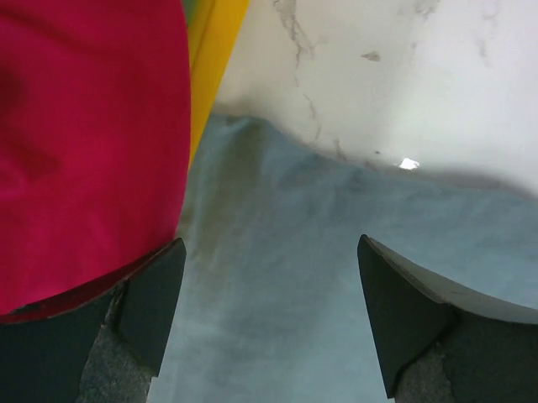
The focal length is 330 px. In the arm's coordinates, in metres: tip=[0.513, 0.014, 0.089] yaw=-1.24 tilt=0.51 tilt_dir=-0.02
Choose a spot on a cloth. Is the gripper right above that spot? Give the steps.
Cloth: at (271, 329)
Going straight down, the gripper lands at: (249, 186)
Gap right in the image ≈ 0.015 m
Gap up in the image ≈ -0.133 m
Image right, in the arm's axes = (cos(yaw), sin(yaw)) = (cos(-1.24), sin(-1.24)) = (0.325, -0.946)
Image up, in the arm's axes = (-sin(yaw), cos(yaw)) = (0.946, 0.325)
Move = gap right * image right + gap up * image up = 0.015 * (0.325, -0.946) + (-0.133) * (0.946, 0.325) = (-0.121, -0.057) m
New position = tip + move = (0.513, 0.014) + (-0.121, -0.057) = (0.392, -0.043) m
Distance to move = sqrt((-0.121)^2 + (-0.057)^2) = 0.134 m
Lined up (within 0.02 m)? 0.134 >= 0.02, so no
